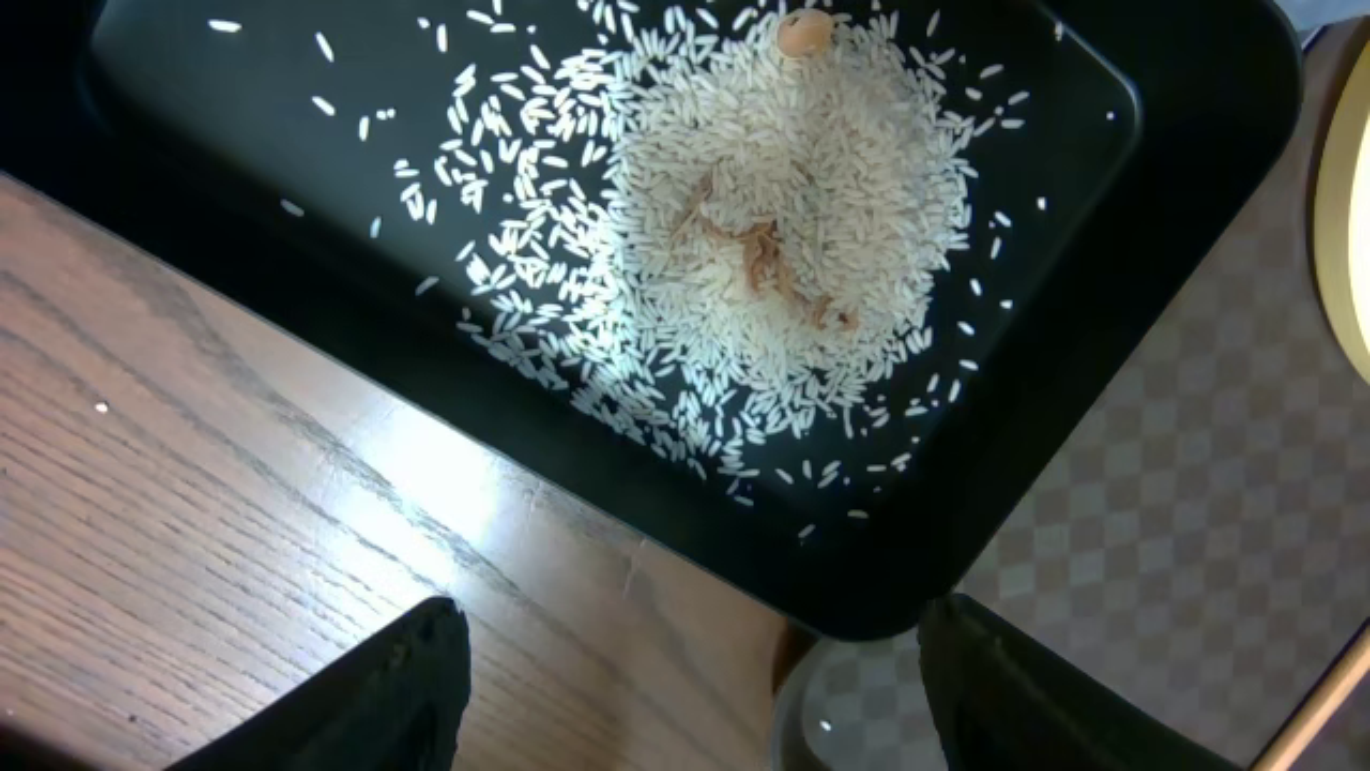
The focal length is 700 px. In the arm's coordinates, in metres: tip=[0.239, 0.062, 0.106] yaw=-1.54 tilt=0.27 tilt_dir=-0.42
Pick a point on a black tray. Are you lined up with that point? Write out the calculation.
Black tray: at (1144, 172)
Where the gripper would land: (640, 419)
Offset right in the picture: about 0.146 m
Offset up in the picture: about 0.074 m
Picture right, in the arm's axes = (cos(yaw), sin(yaw)) = (cos(-1.54), sin(-1.54)) = (0.031, -1.000)
Picture up, in the arm's axes = (-sin(yaw), cos(yaw)) = (1.000, 0.031)
Move = offset right * picture right + offset up * picture up = 0.146 * (0.031, -1.000) + 0.074 * (1.000, 0.031) = (0.079, -0.144) m
New position = tip + move = (0.239, 0.062) + (0.079, -0.144) = (0.318, -0.082) m
Distance to move = sqrt(0.079^2 + (-0.144)^2) = 0.164 m
Lined up (within 0.02 m)? 0.164 >= 0.02, so no
